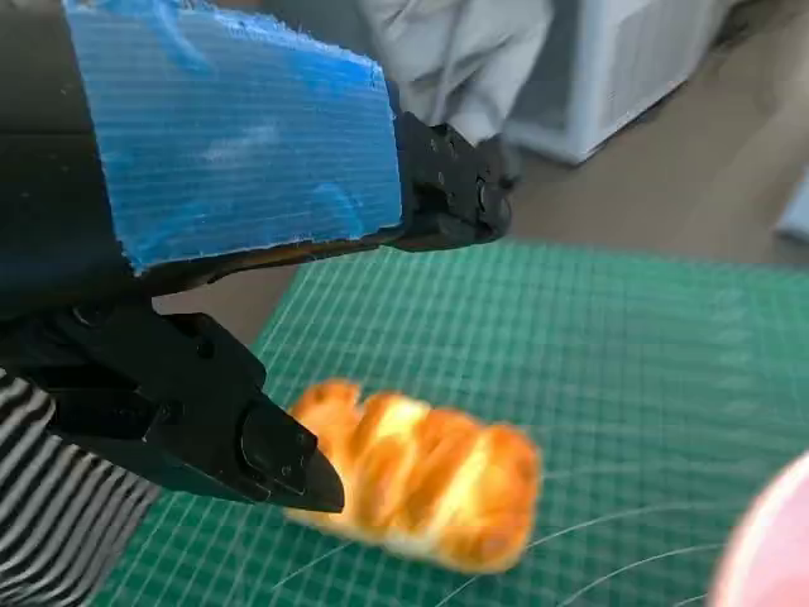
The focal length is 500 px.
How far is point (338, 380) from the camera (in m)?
0.276
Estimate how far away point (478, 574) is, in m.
0.202
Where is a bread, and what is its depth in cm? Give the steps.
Pixel: (443, 486)
Endpoints: (389, 550), (430, 407)
Apparent size = sqrt((430 - 389)**2 + (550 - 407)**2) = 149 px
Physical size ~ 5.7 cm
Distance = focal length * physical size / apparent size = 500 * 5.7 / 149 = 19.1 cm
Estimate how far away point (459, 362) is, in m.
0.274
